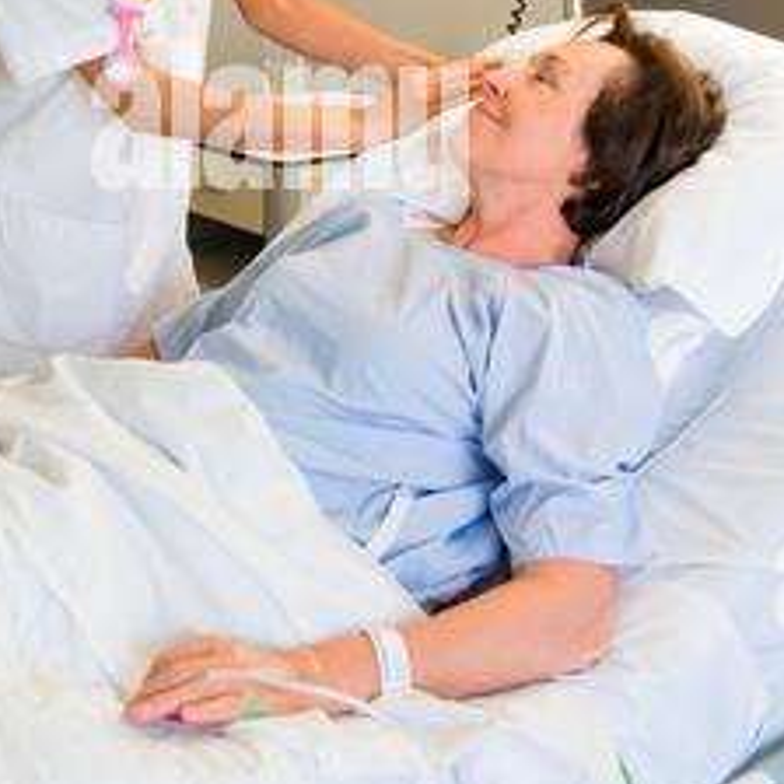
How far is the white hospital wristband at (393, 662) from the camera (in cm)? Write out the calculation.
Edge pixels: (384, 627), (398, 696)
Real span ≈ 5.5 cm
Span in the image = sqrt((398 - 384)^2 + (696 - 627)^2) = 70 px
Focal length ≈ 1530 px
Distance = focal length * real span / span in the image = 1530 * 5.5 / 70 = 120.2 cm
